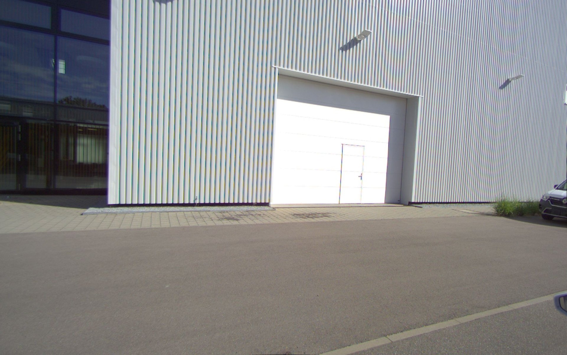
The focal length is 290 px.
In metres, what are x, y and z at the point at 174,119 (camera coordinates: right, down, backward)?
(-3.13, -1.63, -8.22)

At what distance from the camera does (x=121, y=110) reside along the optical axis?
767cm

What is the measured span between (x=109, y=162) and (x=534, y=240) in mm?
10818

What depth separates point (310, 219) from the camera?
7783 mm

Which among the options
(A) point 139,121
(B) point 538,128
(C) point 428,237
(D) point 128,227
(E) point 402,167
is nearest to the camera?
(D) point 128,227

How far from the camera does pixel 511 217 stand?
1006 cm

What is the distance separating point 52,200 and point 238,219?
578 centimetres

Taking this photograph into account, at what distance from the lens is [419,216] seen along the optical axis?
926cm

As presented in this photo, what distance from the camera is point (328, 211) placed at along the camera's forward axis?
9.04 metres

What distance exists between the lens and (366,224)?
24.5 ft

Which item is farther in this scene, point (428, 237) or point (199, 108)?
point (199, 108)

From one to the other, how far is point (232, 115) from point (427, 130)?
8483mm

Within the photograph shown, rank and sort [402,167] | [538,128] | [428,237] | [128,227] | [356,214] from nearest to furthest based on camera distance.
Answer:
[128,227] → [428,237] → [356,214] → [402,167] → [538,128]

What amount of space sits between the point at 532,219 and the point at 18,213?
14739 millimetres

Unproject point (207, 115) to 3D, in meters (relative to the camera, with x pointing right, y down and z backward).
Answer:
(-2.31, -1.83, -8.61)

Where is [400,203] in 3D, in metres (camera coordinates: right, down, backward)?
(4.64, 0.95, -11.81)

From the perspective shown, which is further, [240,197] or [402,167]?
[402,167]

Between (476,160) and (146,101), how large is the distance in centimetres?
1434

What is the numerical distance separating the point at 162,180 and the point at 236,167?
217 cm

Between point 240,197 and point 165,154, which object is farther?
point 240,197

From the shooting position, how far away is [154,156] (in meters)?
8.06

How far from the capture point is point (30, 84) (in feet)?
32.3

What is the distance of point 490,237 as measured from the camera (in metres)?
7.03
